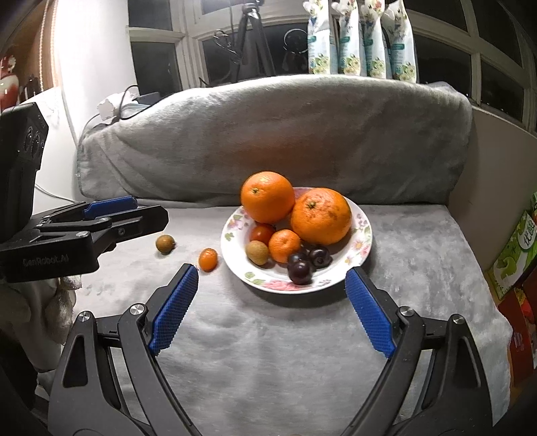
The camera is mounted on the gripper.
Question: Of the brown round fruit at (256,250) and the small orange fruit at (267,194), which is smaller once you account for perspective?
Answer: the brown round fruit

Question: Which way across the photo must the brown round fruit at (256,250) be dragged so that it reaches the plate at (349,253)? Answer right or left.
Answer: right

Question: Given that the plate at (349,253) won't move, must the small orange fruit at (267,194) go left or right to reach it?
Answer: right

